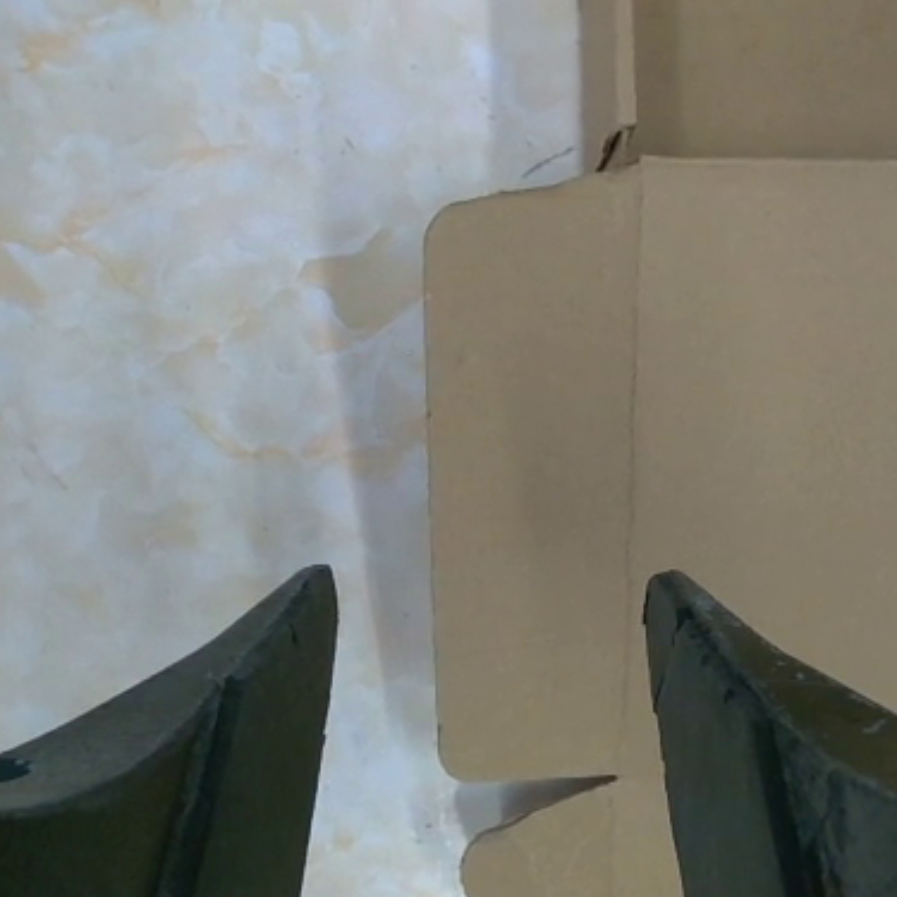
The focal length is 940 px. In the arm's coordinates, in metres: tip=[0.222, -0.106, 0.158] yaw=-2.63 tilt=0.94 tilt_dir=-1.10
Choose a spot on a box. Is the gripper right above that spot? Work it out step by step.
Box: pixel (874, 348)
Going straight down, the gripper lands at: (486, 571)
Error right in the image ≈ 0.105 m
Error up in the image ≈ 0.060 m
Image right, in the arm's axes = (cos(yaw), sin(yaw)) = (cos(-2.63), sin(-2.63)) = (-0.872, -0.490)
Image up, in the arm's axes = (-sin(yaw), cos(yaw)) = (0.490, -0.872)
Move = error right × image right + error up × image up = 0.105 × (-0.872, -0.490) + 0.060 × (0.490, -0.872) = (-0.062, -0.104) m
Target = tip + move = (0.222, -0.106) + (-0.062, -0.104) = (0.160, -0.210) m
Length of the move = √((-0.062)² + (-0.104)²) = 0.121 m
Lined up (within 0.02 m)? 0.121 ≥ 0.02, so no
